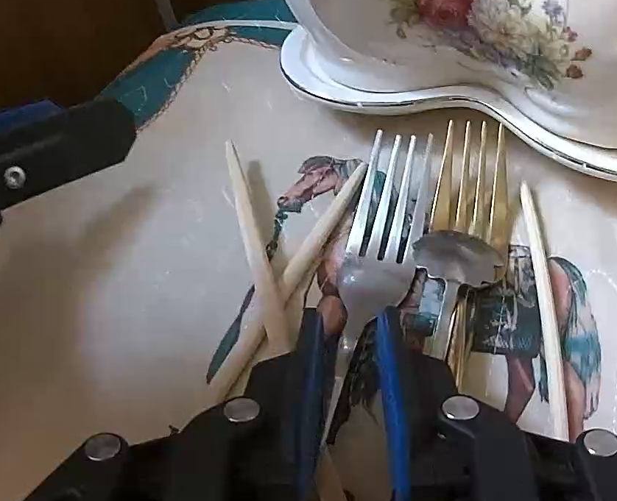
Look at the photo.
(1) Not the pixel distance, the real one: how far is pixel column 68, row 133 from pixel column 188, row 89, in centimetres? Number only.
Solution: 13
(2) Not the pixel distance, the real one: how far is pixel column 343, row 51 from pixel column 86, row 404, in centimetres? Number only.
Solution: 15
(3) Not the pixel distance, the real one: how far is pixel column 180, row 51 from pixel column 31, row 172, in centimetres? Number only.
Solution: 18
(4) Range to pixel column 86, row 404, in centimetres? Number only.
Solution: 13
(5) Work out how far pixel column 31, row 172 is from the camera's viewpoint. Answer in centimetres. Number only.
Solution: 9
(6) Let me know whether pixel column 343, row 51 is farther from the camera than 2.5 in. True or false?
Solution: True.
